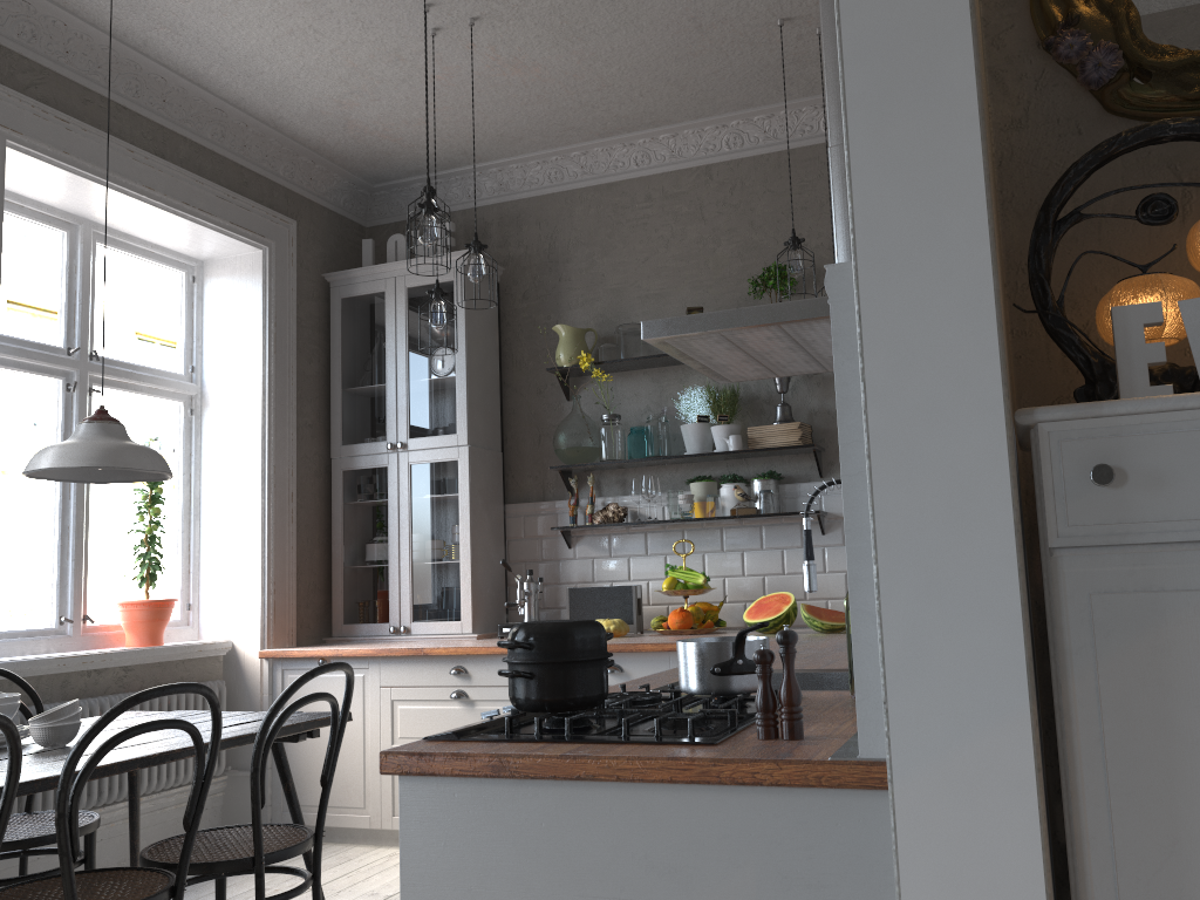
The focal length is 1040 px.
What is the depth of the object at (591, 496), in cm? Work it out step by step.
Edge pixels: (592, 472), (589, 525)
Real size ≈ 25.7 cm
Size in pixels = √((592 - 589)² + (525 - 472)²) = 53 px
Distance from the camera = focal length · real size / size in pixels = 1040 · 25.7 / 53 = 504.3 cm
